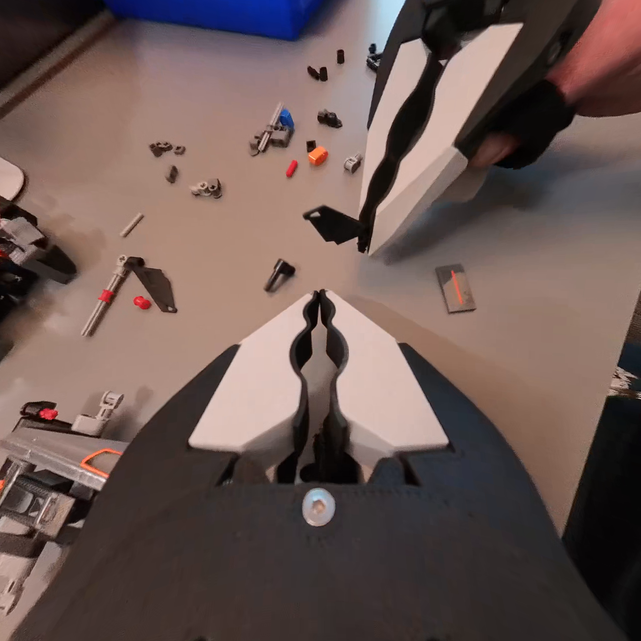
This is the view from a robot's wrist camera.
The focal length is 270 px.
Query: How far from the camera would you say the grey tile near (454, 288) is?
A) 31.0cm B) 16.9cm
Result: B
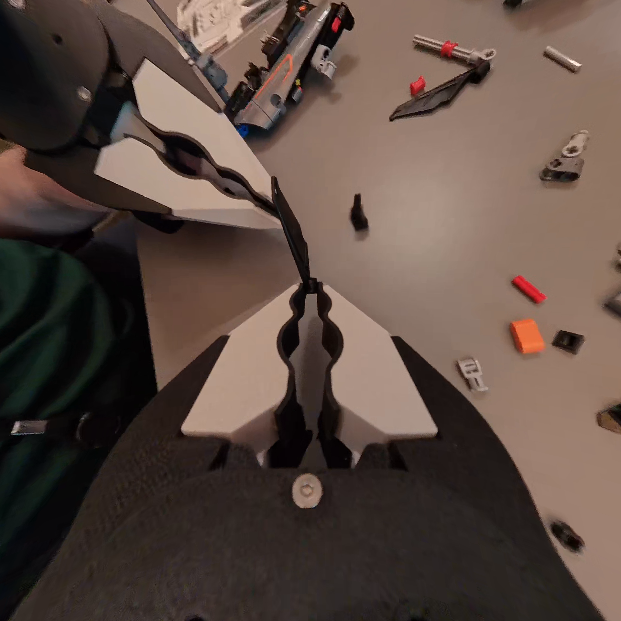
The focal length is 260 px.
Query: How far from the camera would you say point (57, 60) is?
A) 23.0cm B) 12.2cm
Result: B
